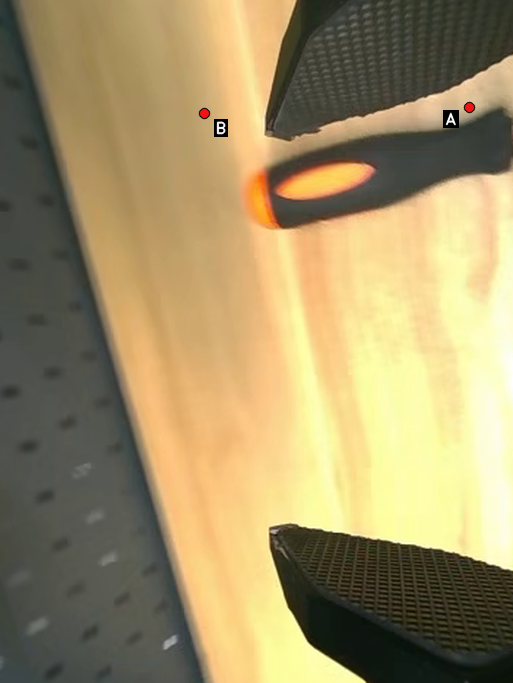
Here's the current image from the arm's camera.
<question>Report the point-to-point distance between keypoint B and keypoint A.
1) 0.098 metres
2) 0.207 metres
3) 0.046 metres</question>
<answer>1</answer>
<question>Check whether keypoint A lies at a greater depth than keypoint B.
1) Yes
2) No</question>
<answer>2</answer>
